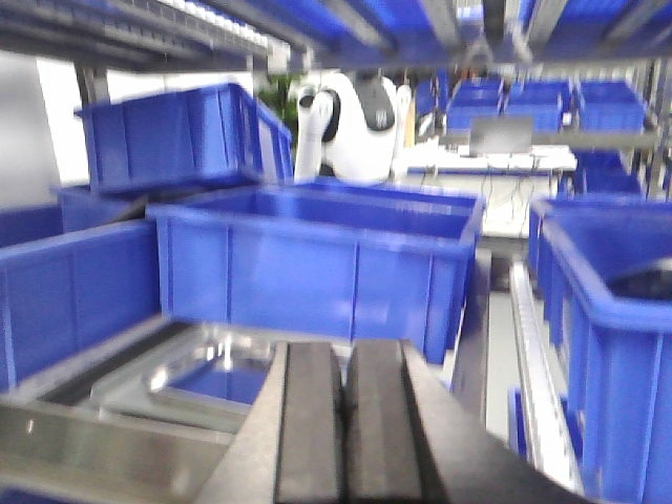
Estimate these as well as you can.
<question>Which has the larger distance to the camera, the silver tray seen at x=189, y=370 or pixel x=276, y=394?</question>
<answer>silver tray seen at x=189, y=370</answer>
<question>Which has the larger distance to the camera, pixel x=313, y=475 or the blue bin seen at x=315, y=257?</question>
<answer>blue bin seen at x=315, y=257</answer>
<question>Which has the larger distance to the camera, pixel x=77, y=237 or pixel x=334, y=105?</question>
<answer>pixel x=334, y=105</answer>
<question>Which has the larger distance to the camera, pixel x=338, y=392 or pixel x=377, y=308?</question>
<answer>pixel x=377, y=308</answer>
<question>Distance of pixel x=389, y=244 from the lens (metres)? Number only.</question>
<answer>0.667</answer>
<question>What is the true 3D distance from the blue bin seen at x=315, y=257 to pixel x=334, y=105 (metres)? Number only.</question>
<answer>1.085</answer>
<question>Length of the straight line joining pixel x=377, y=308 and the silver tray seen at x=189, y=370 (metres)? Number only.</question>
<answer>0.254</answer>
